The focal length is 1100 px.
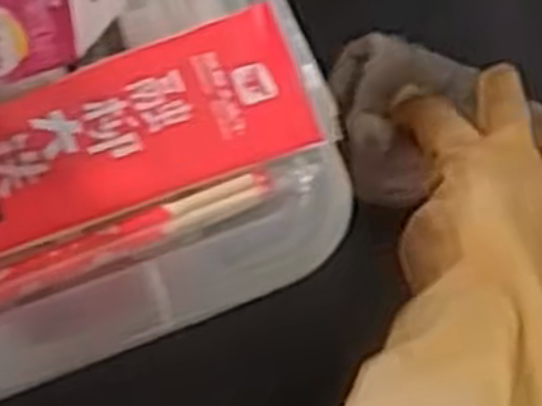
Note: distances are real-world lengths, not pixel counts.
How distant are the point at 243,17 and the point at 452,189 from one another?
15.5cm

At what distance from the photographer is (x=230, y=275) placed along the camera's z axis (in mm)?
440

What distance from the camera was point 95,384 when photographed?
0.800 m

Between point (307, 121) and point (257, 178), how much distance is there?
0.101 ft

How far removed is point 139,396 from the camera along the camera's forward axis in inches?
31.56

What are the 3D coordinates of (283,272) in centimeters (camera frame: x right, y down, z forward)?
(0.4, 2.8, 44.8)

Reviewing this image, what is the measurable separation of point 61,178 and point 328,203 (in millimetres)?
106

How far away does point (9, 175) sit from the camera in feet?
1.326

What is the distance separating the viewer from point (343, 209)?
451 millimetres

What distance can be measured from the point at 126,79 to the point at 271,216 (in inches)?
3.05

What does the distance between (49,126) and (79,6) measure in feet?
0.154

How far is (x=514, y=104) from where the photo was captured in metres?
0.622

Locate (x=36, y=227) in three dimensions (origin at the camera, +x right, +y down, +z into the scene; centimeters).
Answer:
(-8.7, 0.9, 40.7)

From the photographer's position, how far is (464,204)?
53.0cm

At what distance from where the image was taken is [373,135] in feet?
1.974

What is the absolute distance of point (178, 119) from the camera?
1.393 feet

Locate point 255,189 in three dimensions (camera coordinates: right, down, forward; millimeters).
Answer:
(-6, -5, 431)
